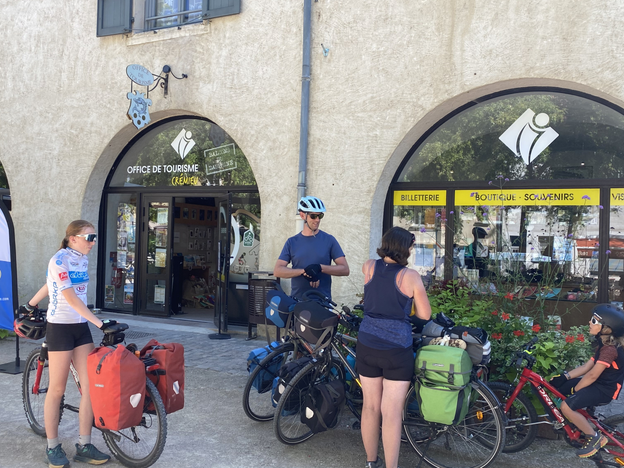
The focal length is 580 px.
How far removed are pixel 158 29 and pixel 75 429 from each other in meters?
6.77

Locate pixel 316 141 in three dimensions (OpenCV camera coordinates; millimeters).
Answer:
(59, -1257, 7941)

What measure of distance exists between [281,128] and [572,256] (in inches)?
164

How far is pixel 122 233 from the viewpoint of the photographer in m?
10.5

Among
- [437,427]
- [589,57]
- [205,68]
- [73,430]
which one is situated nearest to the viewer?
[437,427]

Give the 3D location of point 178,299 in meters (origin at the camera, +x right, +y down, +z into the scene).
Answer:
(-2.41, 1.18, 10.51)

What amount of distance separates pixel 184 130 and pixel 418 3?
14.4 feet

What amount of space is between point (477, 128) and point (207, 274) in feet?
20.2

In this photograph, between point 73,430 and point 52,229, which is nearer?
point 73,430

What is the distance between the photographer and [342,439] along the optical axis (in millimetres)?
4532

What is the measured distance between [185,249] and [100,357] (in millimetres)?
7154

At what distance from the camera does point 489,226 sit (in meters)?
7.61

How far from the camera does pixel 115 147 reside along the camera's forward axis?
987 centimetres

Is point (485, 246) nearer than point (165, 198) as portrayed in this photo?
Yes

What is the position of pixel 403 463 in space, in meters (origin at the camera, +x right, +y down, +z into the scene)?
(0.64, 1.60, 4.06)

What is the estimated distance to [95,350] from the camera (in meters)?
3.79

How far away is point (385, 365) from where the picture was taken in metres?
3.56

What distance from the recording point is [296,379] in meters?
4.17

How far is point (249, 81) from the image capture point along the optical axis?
27.8ft

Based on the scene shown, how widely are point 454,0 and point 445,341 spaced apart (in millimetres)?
4994

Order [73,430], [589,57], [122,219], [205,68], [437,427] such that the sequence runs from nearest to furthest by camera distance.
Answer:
[437,427], [73,430], [589,57], [205,68], [122,219]

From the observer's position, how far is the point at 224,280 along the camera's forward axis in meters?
8.72
